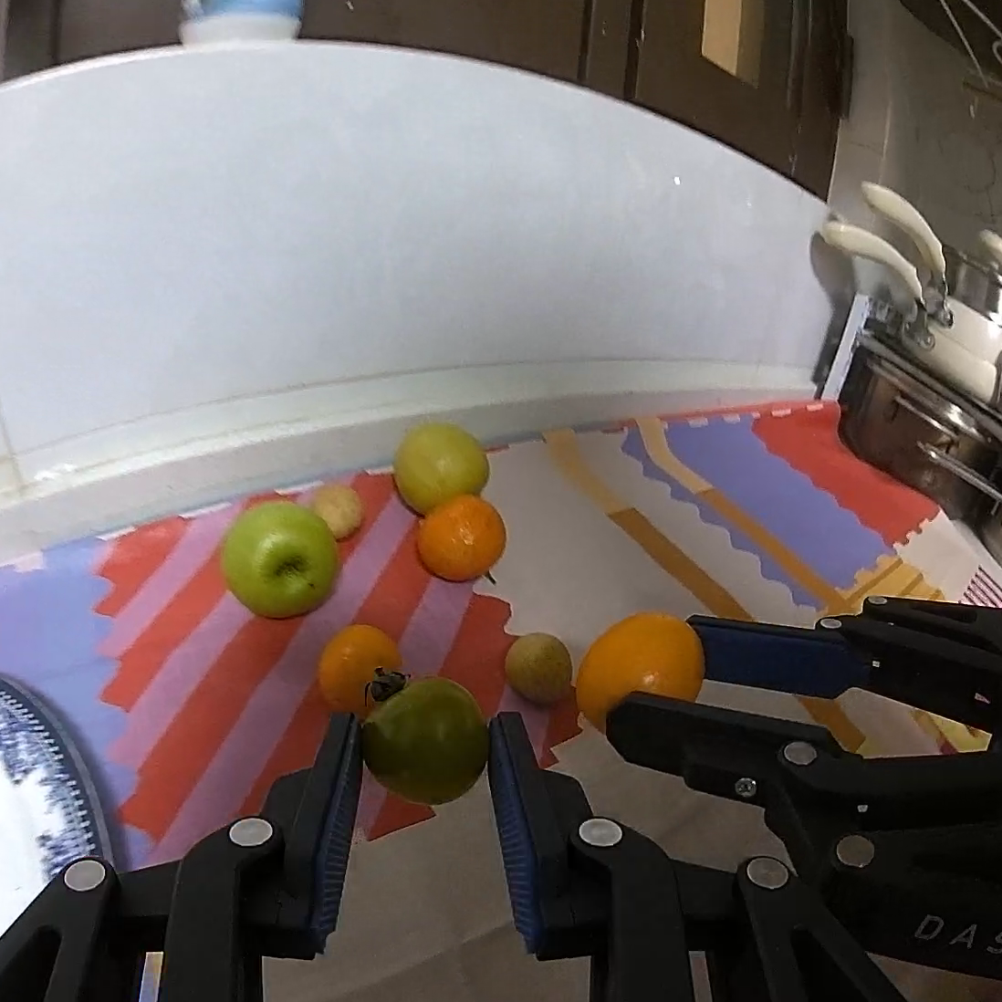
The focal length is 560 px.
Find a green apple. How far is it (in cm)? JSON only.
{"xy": [279, 558], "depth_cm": 21.5}
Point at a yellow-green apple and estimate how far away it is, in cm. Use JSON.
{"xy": [440, 464], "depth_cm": 27.4}
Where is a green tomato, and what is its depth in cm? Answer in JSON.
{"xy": [425, 743], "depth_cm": 11.5}
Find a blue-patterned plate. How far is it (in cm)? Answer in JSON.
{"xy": [1, 757], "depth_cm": 16.1}
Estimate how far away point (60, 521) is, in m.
0.242
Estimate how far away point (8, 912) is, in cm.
12.2
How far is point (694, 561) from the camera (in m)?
0.293
